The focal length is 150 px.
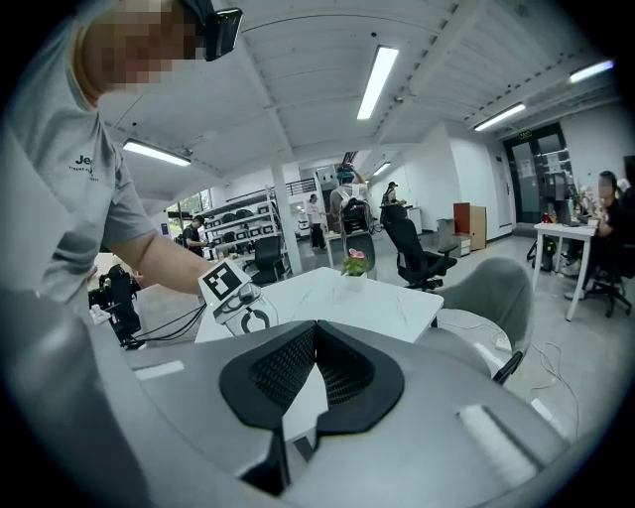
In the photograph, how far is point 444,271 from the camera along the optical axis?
3.873ft

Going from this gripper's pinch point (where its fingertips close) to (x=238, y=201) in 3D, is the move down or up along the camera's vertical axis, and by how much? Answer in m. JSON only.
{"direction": "up", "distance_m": 1.005}

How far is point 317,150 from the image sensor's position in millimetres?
3169

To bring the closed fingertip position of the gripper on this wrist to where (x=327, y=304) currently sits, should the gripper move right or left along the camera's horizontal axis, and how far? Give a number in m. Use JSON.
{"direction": "right", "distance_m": 0.045}

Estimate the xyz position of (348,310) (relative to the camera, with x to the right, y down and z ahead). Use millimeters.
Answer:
(100, 203, 449)

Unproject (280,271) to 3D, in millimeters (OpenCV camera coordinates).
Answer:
(-572, 390, 2269)

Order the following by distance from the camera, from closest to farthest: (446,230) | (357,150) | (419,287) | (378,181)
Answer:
(419,287) → (446,230) → (357,150) → (378,181)

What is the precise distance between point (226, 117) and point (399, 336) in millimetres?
2954

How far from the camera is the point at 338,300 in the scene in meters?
0.527

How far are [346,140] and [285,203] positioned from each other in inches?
82.77

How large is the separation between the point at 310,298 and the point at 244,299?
0.378m

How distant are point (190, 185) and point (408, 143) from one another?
230.56 inches

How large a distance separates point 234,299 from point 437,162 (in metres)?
4.287

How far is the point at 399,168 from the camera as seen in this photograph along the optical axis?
13.394ft

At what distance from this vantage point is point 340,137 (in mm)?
3005

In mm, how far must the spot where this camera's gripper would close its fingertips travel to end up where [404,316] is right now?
368

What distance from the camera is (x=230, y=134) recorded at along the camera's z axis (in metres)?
2.051

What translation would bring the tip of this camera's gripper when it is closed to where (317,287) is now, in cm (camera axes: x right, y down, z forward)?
(1.0, 13.8, 57.8)

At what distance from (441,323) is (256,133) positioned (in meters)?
3.814

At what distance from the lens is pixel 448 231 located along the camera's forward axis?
255.5 cm

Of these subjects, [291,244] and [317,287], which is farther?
[291,244]

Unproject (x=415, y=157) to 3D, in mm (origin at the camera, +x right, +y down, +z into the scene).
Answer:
(2632, -2391, 3269)

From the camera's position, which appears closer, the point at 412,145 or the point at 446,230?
the point at 446,230

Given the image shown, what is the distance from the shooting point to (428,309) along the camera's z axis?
0.342 meters

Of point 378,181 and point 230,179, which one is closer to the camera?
point 230,179

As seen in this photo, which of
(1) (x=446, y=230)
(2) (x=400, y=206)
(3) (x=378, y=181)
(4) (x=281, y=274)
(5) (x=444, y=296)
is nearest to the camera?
(5) (x=444, y=296)

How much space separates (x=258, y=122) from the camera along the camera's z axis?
1986mm
